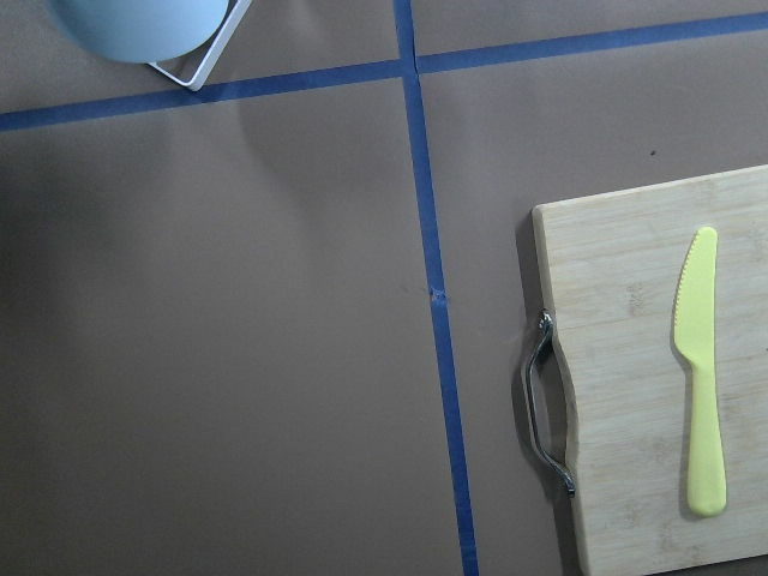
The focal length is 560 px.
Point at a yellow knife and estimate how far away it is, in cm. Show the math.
Location: (694, 305)
Endpoints: (693, 238), (703, 515)
Size in the image = √((703 − 693)² + (515 − 238)²) = 277 px
Actual size ≈ 16.4 cm
Depth = focal length × actual size / size in the image = 560 × 16.4 / 277 = 33.2 cm
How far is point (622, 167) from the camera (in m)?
0.325
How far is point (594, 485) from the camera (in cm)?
33.0
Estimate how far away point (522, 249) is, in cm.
32.8
